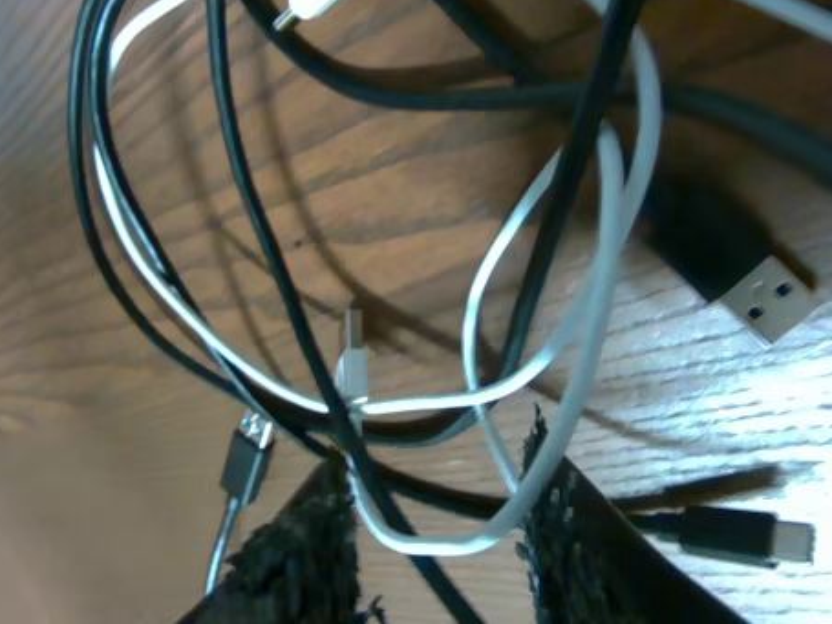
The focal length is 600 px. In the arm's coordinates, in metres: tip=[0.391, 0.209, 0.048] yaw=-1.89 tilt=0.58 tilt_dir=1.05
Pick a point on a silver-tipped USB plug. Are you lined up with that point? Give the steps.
Silver-tipped USB plug: pixel (756, 299)
Spot straight below the gripper: (553, 373)
Gap right in the image ≈ 0.038 m
Gap up in the image ≈ 0.027 m
Image right, in the arm's axes = (cos(yaw), sin(yaw)) = (cos(-1.89), sin(-1.89)) = (-0.314, -0.949)
Image up, in the arm's axes = (-sin(yaw), cos(yaw)) = (0.949, -0.314)
Move = gap right * image right + gap up * image up = 0.038 * (-0.314, -0.949) + 0.027 * (0.949, -0.314) = (0.014, -0.045) m
New position = tip + move = (0.391, 0.209) + (0.014, -0.045) = (0.405, 0.164) m
Distance to move = sqrt(0.014^2 + (-0.045)^2) = 0.047 m
Lined up (within 0.02 m)? 0.047 >= 0.02, so no
